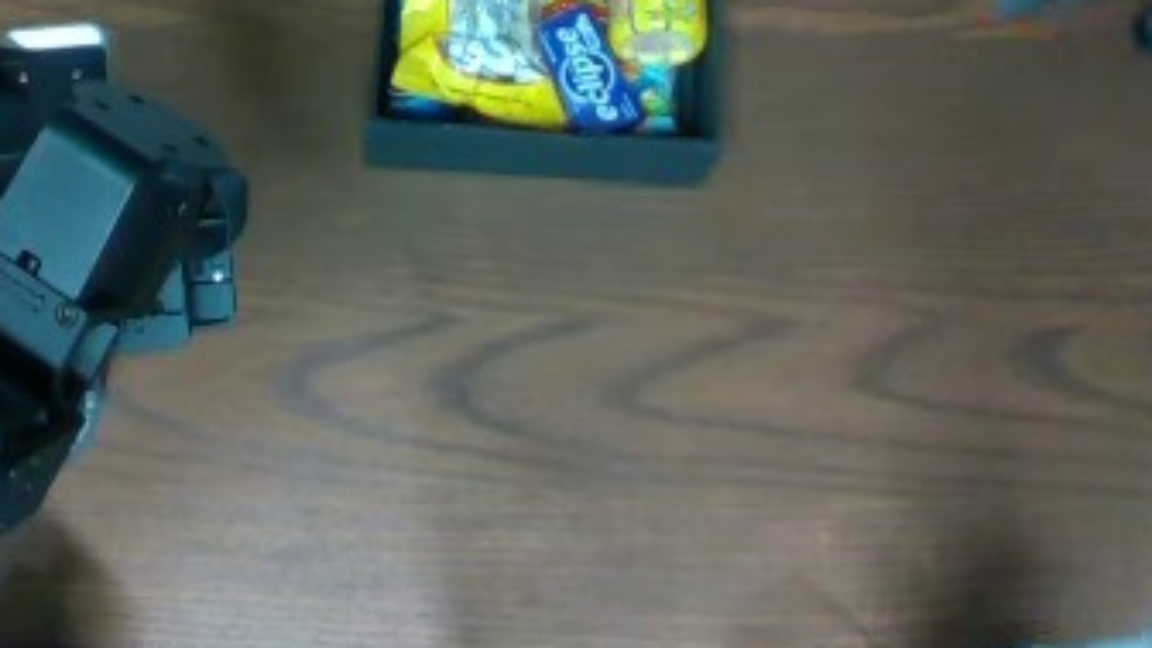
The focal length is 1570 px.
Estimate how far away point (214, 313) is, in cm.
63.9
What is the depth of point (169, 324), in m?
0.617
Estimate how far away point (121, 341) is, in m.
0.618
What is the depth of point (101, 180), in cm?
47.0
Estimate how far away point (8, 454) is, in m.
0.445
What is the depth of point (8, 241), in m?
0.481
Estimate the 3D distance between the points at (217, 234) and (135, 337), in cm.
5.2
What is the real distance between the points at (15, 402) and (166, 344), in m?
0.172
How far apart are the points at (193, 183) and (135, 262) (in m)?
0.031
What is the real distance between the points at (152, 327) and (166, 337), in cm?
0.7
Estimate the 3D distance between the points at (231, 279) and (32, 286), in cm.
16.3
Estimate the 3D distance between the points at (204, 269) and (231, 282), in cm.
1.3
